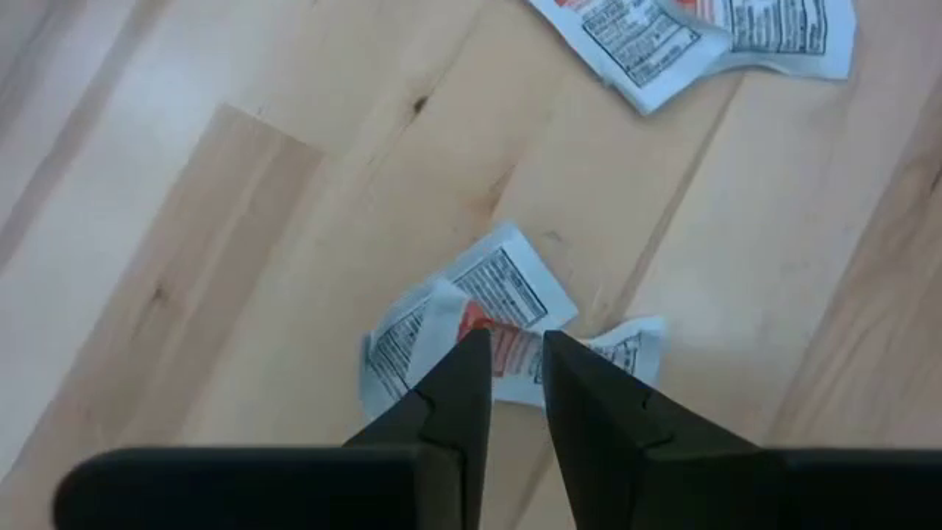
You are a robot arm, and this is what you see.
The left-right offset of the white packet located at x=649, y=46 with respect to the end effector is 3.7 centimeters to the right.
